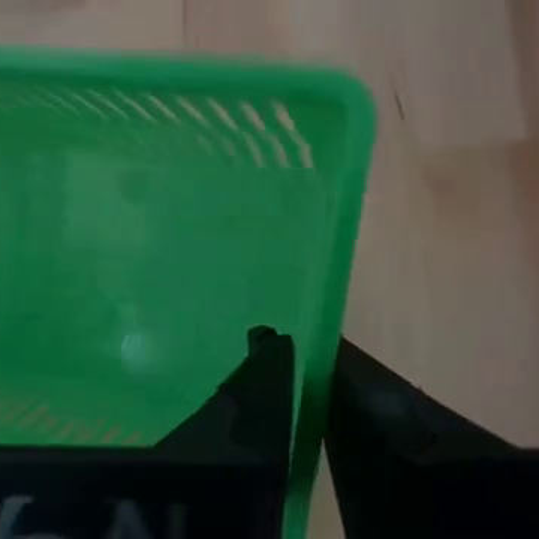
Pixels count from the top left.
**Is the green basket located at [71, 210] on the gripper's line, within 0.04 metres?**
No.

